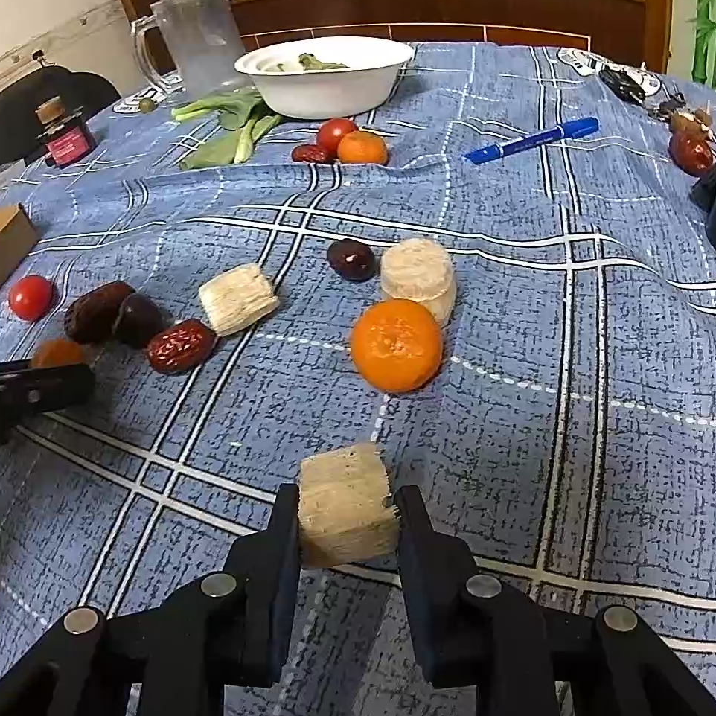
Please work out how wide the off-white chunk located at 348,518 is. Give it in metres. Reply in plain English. Looks like 0.022 m.
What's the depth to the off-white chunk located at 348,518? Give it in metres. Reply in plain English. 0.102 m from the camera.
